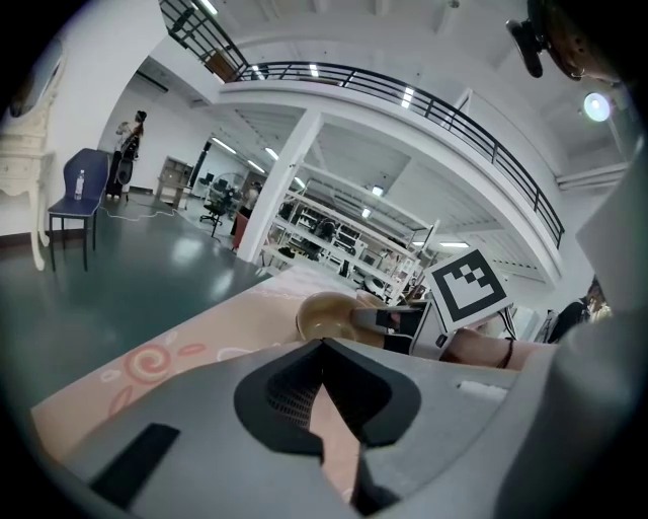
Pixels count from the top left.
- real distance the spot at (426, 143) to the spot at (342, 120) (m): 1.13
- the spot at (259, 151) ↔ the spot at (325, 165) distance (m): 2.33
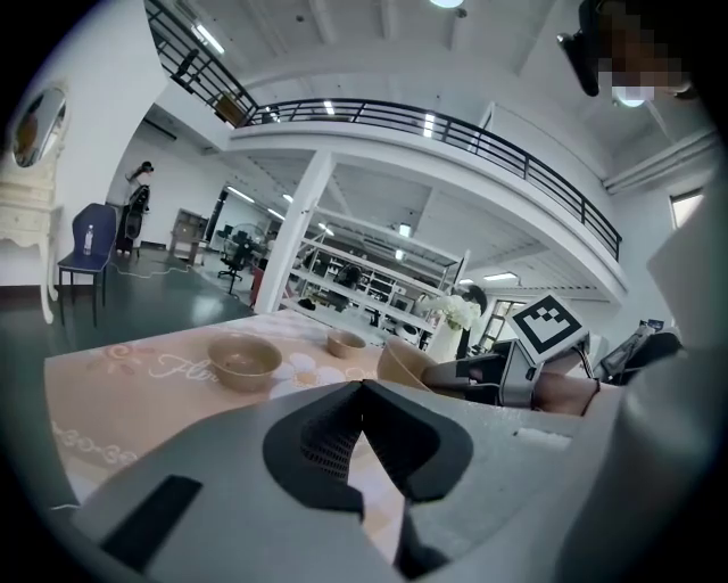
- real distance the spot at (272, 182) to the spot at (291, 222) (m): 3.31
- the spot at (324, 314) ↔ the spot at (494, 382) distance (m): 2.17
